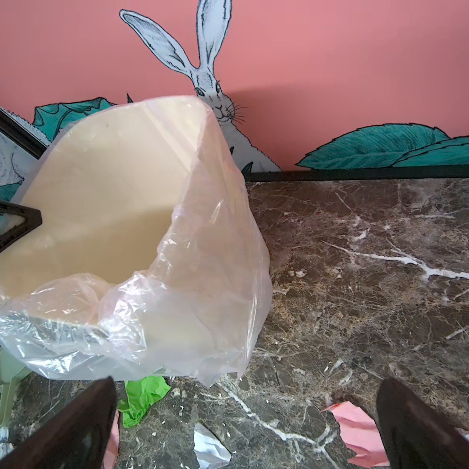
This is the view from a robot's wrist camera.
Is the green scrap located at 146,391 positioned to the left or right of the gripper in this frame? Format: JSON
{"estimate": "left"}
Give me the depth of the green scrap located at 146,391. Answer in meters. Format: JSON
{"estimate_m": 0.397}
